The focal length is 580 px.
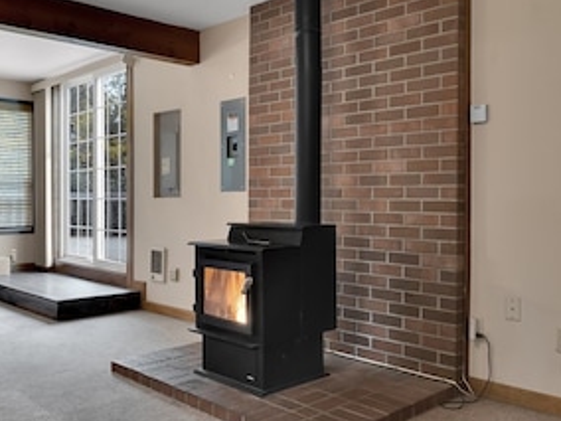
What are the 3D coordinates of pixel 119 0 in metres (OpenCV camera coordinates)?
(-1.18, -1.51, 4.04)

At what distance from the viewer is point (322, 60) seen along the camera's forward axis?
3934mm

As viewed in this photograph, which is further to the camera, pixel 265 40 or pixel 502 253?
pixel 265 40

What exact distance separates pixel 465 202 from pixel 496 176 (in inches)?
8.2

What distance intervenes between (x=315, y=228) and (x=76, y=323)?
2667 millimetres

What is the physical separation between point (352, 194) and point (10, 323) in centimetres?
315

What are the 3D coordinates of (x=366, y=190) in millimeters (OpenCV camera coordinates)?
(512, -124, 3711)

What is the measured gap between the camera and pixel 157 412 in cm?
288

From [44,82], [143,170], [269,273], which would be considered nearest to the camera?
[269,273]

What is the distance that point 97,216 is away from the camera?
6261 mm

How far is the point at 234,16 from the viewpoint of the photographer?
4.54 m

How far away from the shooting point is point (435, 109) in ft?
11.1

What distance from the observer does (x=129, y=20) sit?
437 centimetres

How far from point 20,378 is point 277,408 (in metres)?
1.62

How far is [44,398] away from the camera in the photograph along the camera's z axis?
3.00 meters

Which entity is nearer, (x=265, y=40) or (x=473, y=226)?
(x=473, y=226)

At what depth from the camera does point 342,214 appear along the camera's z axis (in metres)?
3.83

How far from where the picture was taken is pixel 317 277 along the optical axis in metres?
3.23

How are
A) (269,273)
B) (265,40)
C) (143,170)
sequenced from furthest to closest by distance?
(143,170), (265,40), (269,273)

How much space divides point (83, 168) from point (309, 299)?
13.8 ft

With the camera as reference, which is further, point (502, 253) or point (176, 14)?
point (176, 14)

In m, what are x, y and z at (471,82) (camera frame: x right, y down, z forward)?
(1.02, -0.71, 3.34)

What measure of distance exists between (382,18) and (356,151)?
814 mm
